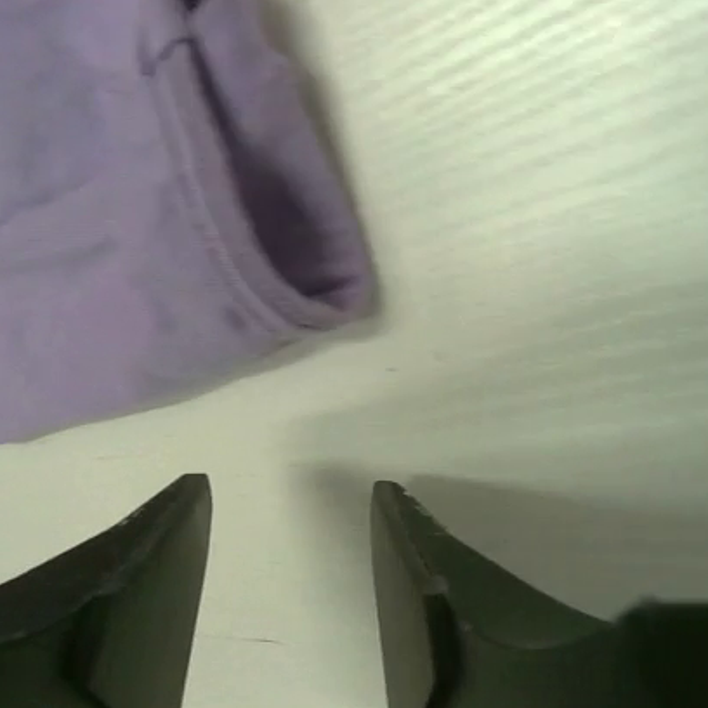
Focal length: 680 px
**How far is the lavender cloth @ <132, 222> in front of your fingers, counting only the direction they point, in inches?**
roughly 2.4 in

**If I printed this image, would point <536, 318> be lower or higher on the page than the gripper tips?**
higher

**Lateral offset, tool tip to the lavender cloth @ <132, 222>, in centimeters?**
3.9 cm left

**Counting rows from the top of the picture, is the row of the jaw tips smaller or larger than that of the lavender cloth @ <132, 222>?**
larger

